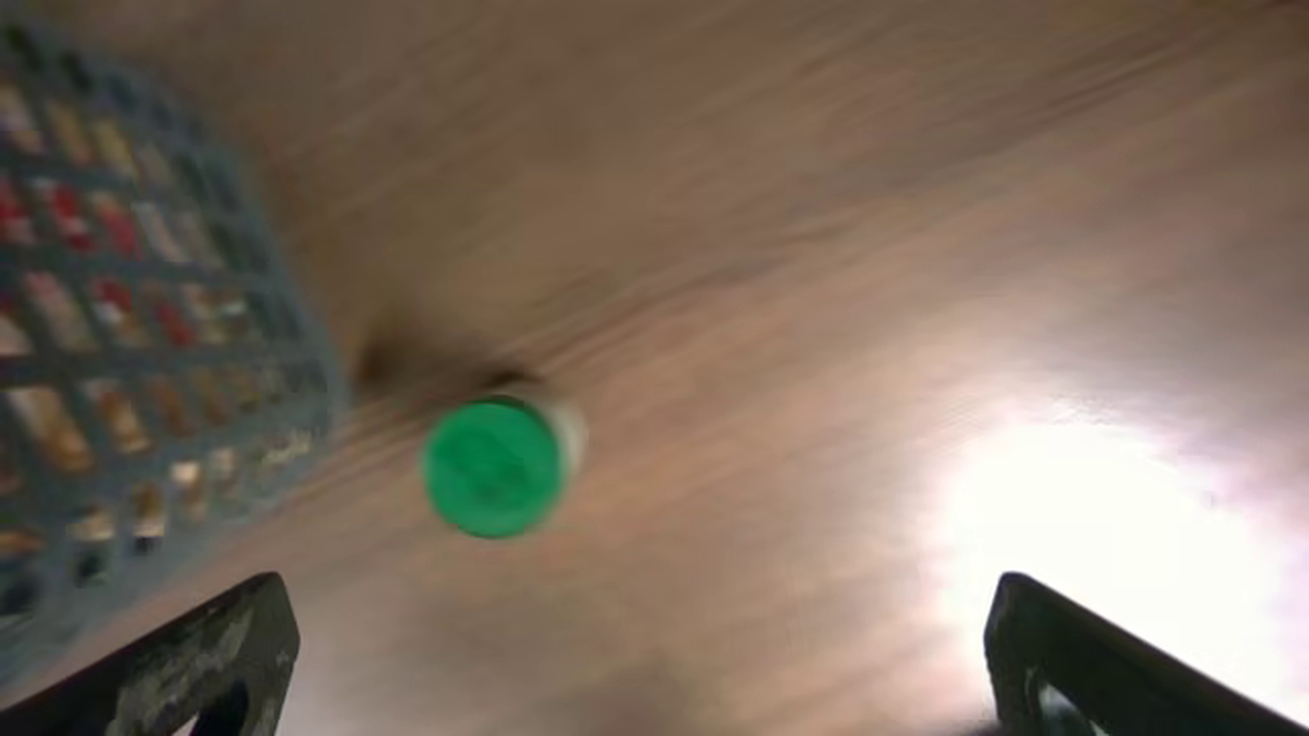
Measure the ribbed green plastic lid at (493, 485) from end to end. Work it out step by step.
Physical size ≈ 6.5 cm
Endpoints: (493, 399), (493, 536)
Size in the image = 536 - 399 = 137 px
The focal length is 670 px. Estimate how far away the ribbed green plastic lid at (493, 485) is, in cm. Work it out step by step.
Depth = focal length × physical size / size in the image = 670 × 6.5 / 137 = 31.8 cm
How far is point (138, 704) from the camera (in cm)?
6.5
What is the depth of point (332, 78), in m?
0.37
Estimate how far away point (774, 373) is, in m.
0.38
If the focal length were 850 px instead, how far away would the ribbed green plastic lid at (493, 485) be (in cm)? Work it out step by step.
Depth = focal length × physical size / size in the image = 850 × 6.5 / 137 = 40.3 cm
